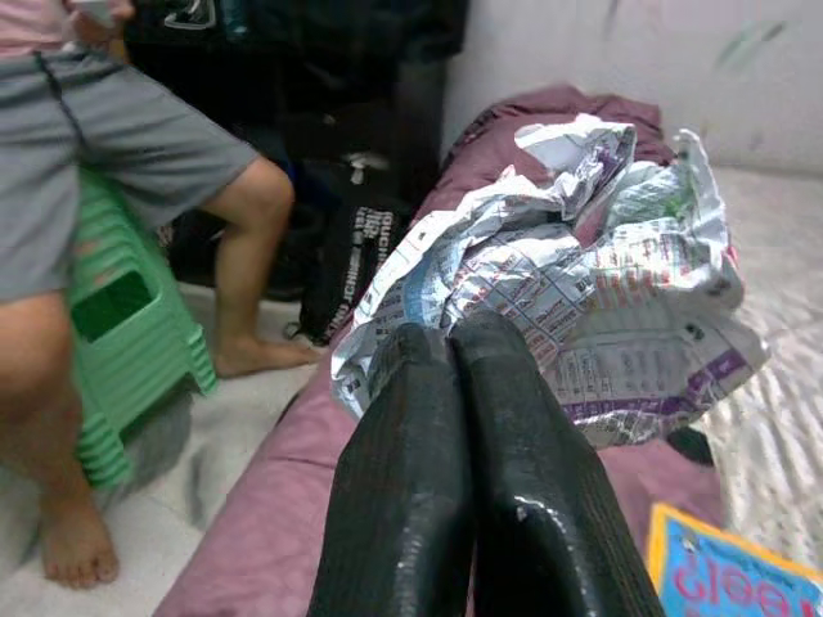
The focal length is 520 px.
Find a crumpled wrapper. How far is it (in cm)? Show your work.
Location: (578, 277)
Opposite edges: (388, 257), (741, 296)
Apparent size = √((741 − 388)² + (296 − 257)²) = 355 px
Physical size ≈ 8.6 cm
Depth = focal length × physical size ÷ apparent size = 520 × 8.6 ÷ 355 = 12.6 cm
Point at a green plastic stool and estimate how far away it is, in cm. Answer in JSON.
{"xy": [121, 334], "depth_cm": 90.0}
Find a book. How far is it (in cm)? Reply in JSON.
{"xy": [720, 571], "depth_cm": 41.3}
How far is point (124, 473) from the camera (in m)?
0.942
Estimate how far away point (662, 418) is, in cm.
13.9
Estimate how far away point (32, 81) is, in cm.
71.0
